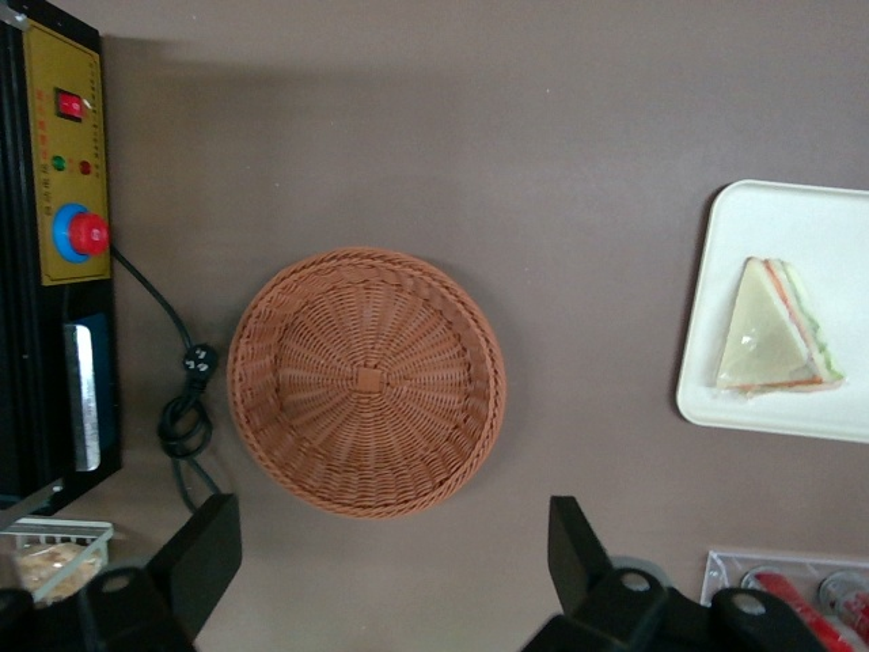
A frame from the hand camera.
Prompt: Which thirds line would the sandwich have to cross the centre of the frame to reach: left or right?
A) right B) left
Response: B) left

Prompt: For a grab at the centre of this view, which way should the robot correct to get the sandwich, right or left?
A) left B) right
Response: B) right

